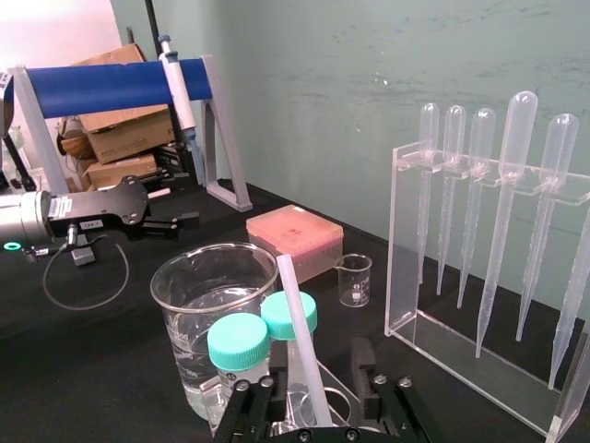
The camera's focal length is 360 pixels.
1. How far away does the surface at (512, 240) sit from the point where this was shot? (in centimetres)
63.6 cm
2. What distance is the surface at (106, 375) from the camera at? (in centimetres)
33.3 cm
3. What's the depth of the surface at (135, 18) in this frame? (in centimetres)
191.8 cm
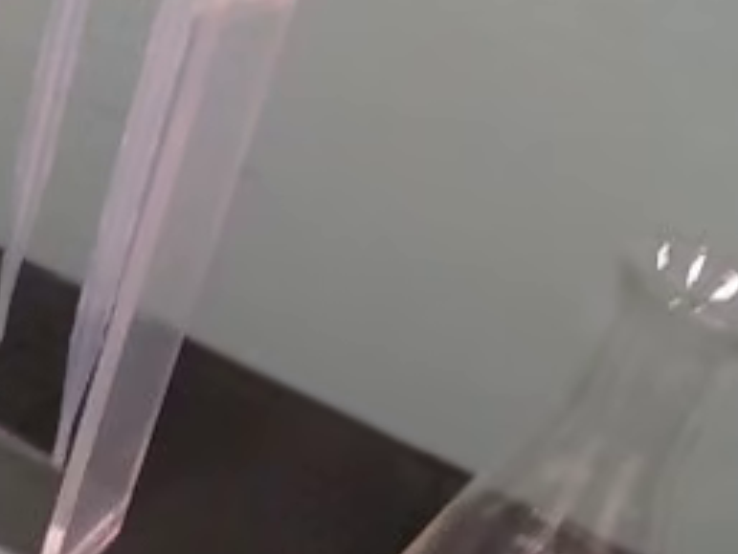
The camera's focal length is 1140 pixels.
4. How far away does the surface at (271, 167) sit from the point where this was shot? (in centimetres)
69.0 cm
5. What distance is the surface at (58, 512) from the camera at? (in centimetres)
28.9 cm
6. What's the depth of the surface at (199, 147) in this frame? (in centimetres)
25.9 cm
